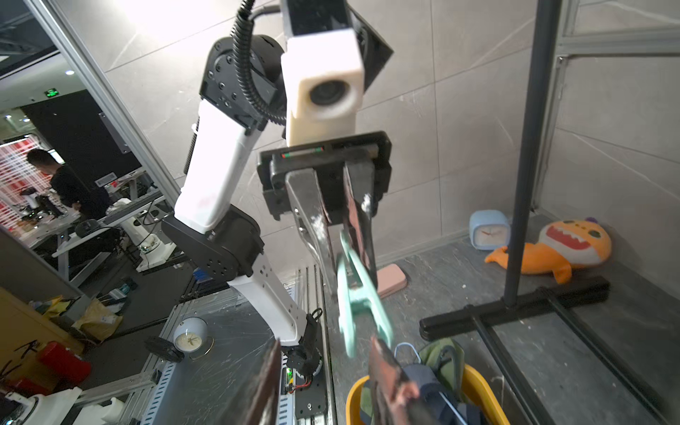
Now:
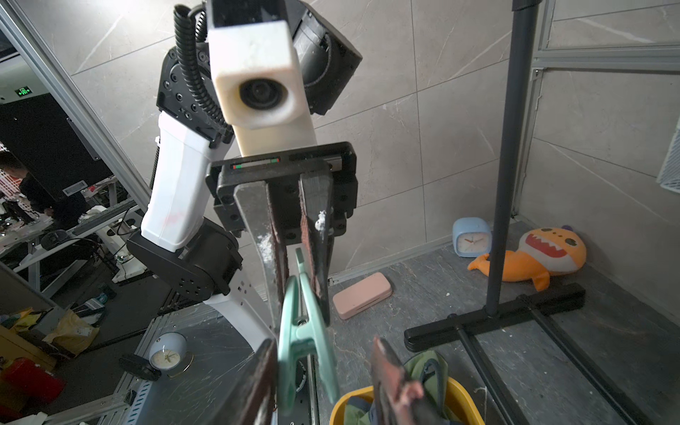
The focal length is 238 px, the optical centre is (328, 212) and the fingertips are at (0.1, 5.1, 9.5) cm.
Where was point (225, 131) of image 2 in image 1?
[262, 119]
